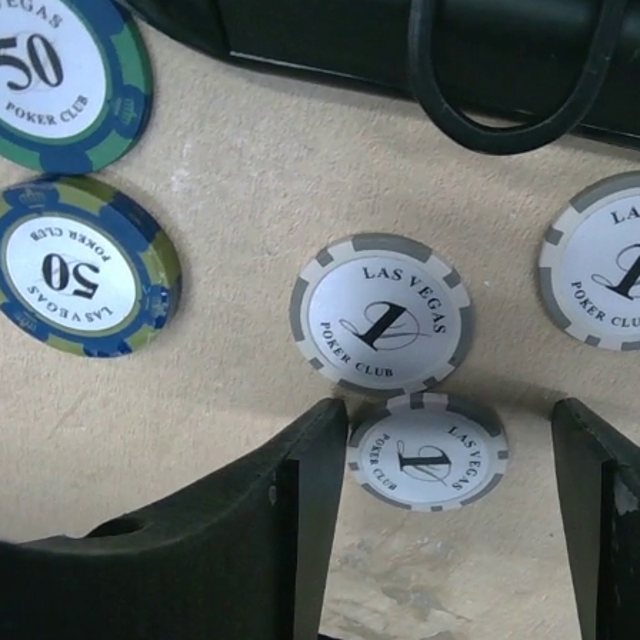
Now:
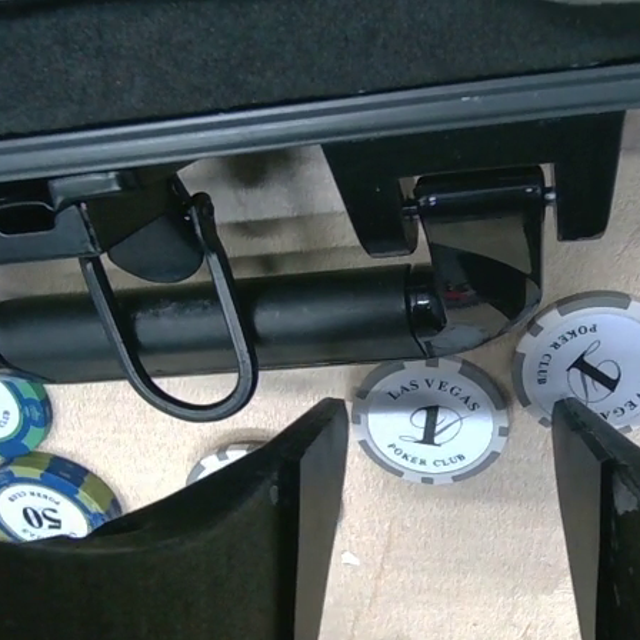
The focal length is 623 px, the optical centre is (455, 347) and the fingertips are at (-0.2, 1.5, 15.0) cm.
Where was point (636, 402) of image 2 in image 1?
out of view
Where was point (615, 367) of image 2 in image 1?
out of view
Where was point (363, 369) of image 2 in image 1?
[603, 171]
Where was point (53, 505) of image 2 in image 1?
[98, 259]
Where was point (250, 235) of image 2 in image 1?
out of view
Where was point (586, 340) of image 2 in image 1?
out of view
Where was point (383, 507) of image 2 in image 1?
[529, 369]
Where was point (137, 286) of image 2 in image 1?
out of view
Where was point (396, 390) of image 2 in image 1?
[623, 213]
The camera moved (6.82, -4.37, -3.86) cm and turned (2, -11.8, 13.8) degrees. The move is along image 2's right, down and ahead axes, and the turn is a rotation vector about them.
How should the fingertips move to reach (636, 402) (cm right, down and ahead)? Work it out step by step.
Match in image 1: out of view, so can't triangulate
Estimated depth ≈ 15.1 cm
Right of the camera = (x - centre x) × depth / focal length = (636 - 455) × 15.1 / 623 = 4.4 cm
Down from the camera = (y - centre y) × depth / focal length = (402 - 347) × 15.1 / 623 = 1.3 cm
From the fingertips = (right, down, depth) - fingertips = (4.4, 1.3, 15.1) - (-0.2, 1.5, 15.0) = (4.6, -0.2, 0.1) cm
Between the fingers? maybe
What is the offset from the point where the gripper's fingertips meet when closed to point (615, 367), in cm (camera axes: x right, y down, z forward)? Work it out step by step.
Match in image 1: out of view, so can't triangulate
Estimated depth ≈ 14.7 cm
Right of the camera = (x - centre x) × depth / focal length = (615 - 455) × 14.7 / 623 = 3.8 cm
Down from the camera = (y - centre y) × depth / focal length = (367 - 347) × 14.7 / 623 = 0.5 cm
From the fingertips = (right, down, depth) - fingertips = (3.8, 0.5, 14.7) - (-0.2, 1.5, 15.0) = (4.0, -1.0, -0.3) cm
Between the fingers? maybe
